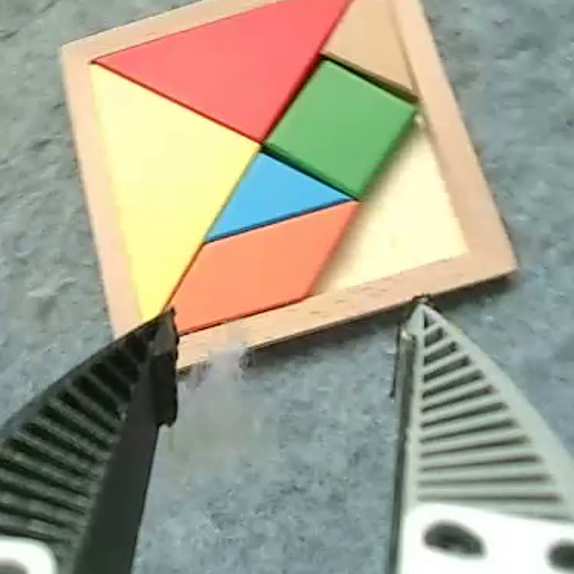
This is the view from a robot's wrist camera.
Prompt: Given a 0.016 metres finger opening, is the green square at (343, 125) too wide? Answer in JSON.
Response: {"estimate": true}

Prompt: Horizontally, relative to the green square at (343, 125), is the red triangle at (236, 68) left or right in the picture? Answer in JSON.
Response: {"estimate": "left"}

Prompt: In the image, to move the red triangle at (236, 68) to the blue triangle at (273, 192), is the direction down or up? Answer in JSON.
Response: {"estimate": "down"}

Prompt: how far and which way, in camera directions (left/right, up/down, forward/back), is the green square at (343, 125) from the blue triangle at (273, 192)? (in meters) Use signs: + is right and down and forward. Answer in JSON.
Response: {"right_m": 0.022, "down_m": -0.021, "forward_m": 0.003}

